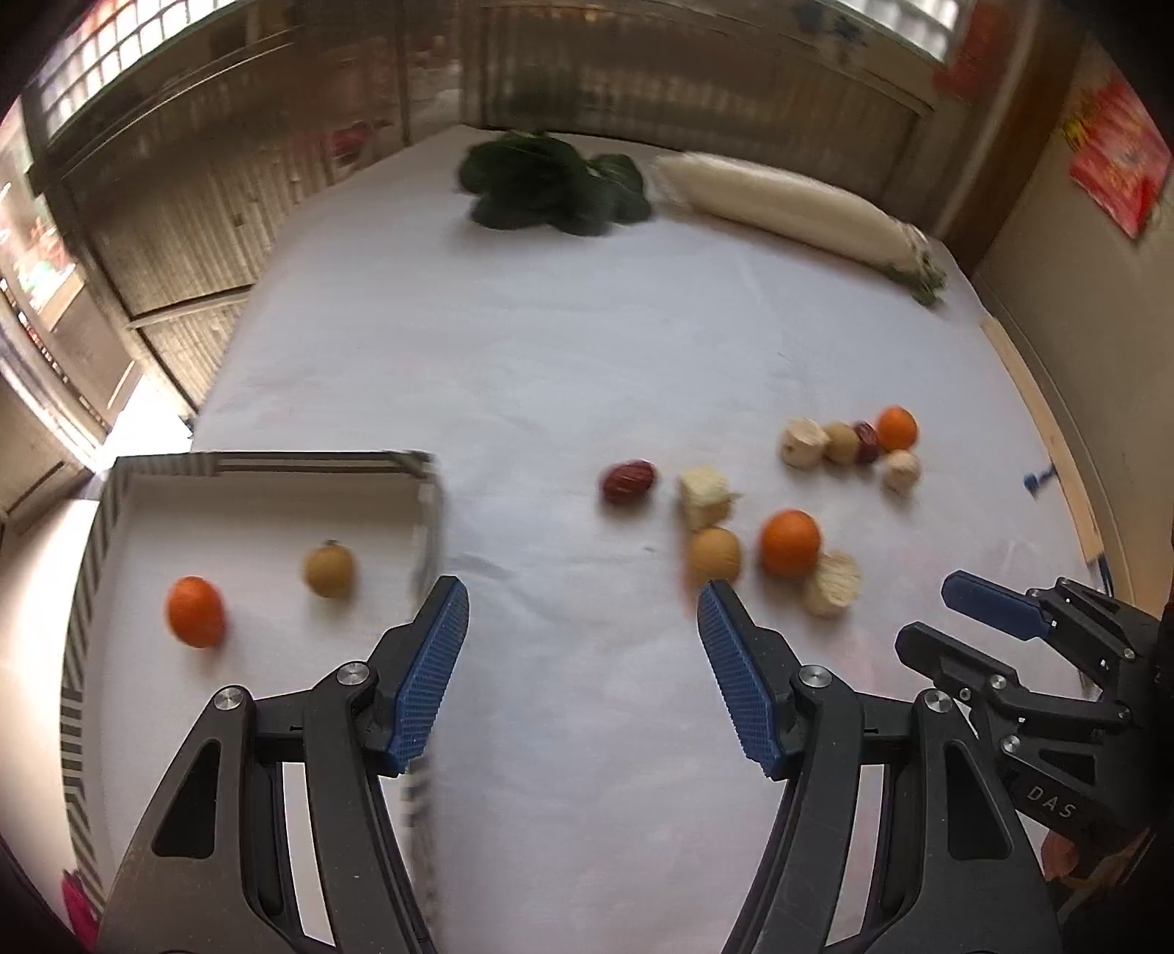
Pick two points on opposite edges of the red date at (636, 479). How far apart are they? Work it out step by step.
Physical size ≈ 2.8 cm
Opposite edges: (600, 489), (656, 475)
Size in pixels = sqrt((656 - 600)^2 + (489 - 475)^2) = 58 px
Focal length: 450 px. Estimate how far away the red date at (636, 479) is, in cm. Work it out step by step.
Distance = focal length * physical size / size in pixels = 450 * 2.8 / 58 = 21.7 cm
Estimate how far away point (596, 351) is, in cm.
26.7
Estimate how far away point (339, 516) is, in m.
0.20
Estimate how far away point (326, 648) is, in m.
0.17
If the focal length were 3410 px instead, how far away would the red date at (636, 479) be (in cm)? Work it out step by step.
Distance = focal length * physical size / size in pixels = 3410 * 2.8 / 58 = 164.6 cm
